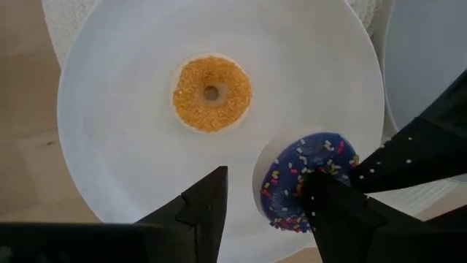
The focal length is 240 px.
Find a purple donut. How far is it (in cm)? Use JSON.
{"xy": [317, 158], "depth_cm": 9.4}
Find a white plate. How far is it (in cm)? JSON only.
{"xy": [125, 146], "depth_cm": 14.7}
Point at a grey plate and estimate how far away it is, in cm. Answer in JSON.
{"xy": [431, 59], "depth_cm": 17.7}
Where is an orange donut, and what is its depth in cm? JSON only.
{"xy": [211, 93], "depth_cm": 13.5}
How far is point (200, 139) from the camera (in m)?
0.16
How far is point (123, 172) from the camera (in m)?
0.15
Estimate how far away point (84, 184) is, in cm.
13.8
